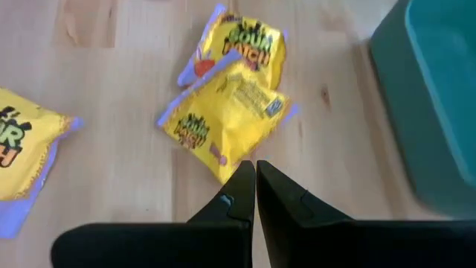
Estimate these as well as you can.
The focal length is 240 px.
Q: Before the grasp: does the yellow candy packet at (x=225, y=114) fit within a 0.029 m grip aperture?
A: no
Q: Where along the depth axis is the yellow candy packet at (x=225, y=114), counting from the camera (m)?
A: 0.160
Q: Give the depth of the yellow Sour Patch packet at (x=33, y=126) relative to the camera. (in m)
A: 0.135
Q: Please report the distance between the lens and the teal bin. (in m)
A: 0.244
